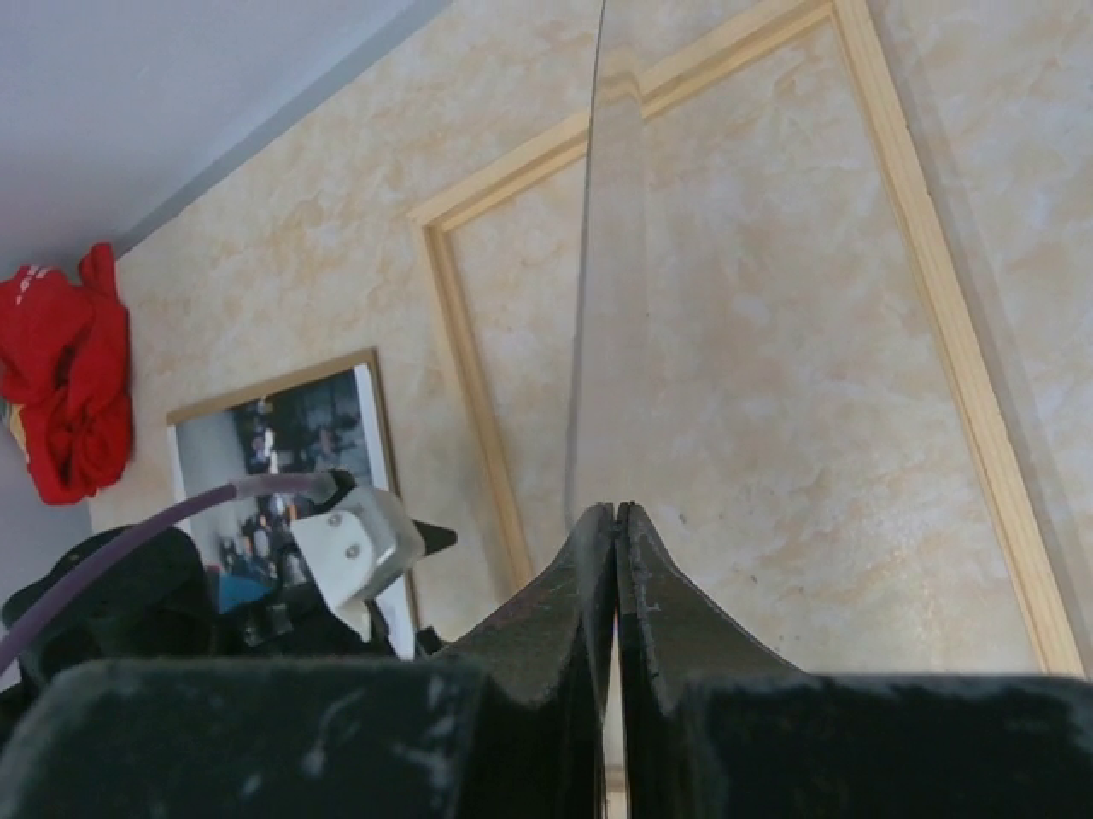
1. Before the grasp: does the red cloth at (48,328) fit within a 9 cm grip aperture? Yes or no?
no
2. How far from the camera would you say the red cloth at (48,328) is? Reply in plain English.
The red cloth at (48,328) appears at a camera distance of 28.9 in.
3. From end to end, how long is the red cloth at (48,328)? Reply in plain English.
The maximum extent of the red cloth at (48,328) is roughly 9.4 in.
